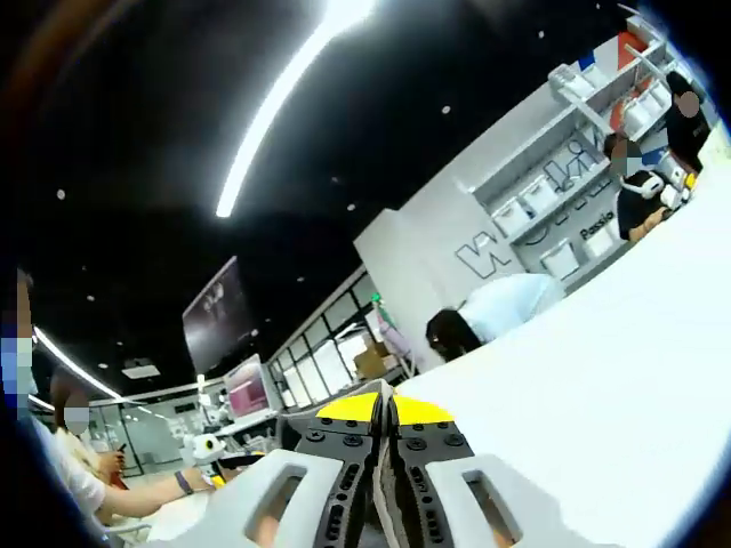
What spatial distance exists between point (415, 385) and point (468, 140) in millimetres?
2840

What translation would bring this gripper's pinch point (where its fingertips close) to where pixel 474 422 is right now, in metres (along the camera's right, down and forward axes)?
(0.124, 0.141, 0.163)

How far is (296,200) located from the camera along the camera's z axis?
7.775 ft

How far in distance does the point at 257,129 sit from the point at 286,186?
0.941m

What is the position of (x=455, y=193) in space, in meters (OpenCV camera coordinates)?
(0.891, -1.103, 2.646)

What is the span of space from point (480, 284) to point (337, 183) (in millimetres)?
1932

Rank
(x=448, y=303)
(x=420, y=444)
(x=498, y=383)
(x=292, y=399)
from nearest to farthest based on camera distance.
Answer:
1. (x=420, y=444)
2. (x=498, y=383)
3. (x=448, y=303)
4. (x=292, y=399)

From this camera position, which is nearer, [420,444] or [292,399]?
[420,444]

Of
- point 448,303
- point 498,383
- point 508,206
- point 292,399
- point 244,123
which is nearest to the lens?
point 498,383

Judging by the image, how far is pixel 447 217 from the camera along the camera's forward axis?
273.7 cm

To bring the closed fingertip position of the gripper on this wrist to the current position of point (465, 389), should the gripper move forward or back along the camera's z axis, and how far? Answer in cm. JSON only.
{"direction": "forward", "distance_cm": 36.3}

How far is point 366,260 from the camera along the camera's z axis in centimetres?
331.1

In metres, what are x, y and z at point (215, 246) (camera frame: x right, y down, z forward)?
(-1.878, -0.458, 2.276)

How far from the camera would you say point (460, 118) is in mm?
2112

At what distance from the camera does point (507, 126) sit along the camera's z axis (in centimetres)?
212.1

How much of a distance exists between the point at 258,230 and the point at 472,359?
253.3 centimetres

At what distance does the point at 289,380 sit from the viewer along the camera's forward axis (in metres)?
5.418

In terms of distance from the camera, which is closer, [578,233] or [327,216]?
[578,233]

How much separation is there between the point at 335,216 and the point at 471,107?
2102 mm

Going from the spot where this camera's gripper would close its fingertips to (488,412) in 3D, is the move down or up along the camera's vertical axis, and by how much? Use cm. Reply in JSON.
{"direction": "down", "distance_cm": 13.2}

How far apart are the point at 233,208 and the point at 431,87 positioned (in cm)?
210.4

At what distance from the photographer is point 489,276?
97.99 inches

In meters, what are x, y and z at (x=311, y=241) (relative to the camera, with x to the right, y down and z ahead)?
(-0.919, -0.597, 3.111)

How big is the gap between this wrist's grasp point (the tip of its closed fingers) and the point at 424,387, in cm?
75.5

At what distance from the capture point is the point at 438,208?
2.797 m

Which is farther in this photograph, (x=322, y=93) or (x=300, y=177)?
(x=300, y=177)

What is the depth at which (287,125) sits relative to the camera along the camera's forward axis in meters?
1.521
